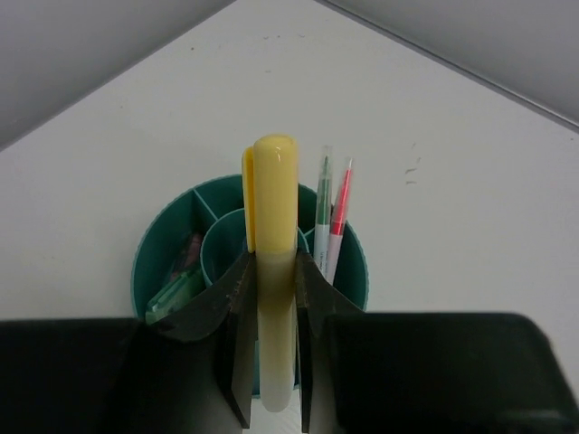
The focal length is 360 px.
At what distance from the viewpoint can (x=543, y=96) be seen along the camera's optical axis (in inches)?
21.72

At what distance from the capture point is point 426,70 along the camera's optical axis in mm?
521

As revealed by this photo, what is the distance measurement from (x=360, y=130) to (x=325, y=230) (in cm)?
23.8

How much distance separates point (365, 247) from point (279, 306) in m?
0.223

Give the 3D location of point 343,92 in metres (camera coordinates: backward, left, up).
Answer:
(-0.470, -0.067, 0.166)

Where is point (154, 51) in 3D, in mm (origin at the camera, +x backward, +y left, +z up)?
(-466, 184, 220)

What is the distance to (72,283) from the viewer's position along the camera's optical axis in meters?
0.298

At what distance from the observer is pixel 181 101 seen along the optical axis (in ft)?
1.383

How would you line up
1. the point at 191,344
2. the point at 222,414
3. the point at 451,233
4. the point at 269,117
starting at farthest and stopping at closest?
the point at 269,117 → the point at 451,233 → the point at 222,414 → the point at 191,344

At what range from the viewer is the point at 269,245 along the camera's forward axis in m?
0.133

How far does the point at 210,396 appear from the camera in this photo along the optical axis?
74mm

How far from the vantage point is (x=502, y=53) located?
0.544 meters

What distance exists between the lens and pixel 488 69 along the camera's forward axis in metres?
0.567

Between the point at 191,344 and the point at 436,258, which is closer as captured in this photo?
the point at 191,344

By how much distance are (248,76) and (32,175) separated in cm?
27.1

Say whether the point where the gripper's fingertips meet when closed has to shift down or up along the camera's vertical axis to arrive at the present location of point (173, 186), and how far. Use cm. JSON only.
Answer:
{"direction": "up", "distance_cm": 5.0}

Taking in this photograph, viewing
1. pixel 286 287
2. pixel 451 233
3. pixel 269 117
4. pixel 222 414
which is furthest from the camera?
pixel 269 117

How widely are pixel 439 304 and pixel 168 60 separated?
431 millimetres

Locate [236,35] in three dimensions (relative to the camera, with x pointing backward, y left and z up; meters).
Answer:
(-0.501, 0.080, 0.259)

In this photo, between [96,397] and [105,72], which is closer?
[96,397]

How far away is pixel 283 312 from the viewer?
0.477ft

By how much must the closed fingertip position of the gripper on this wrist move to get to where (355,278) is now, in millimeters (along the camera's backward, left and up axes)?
(-101, -51, -25)

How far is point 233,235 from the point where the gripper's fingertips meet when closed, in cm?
8.9

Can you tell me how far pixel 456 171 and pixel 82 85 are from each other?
1.719 feet

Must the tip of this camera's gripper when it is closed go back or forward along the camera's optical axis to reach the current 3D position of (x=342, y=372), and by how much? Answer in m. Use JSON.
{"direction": "back", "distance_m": 0.104}

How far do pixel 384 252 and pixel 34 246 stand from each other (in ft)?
1.060

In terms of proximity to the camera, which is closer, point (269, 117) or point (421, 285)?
point (421, 285)
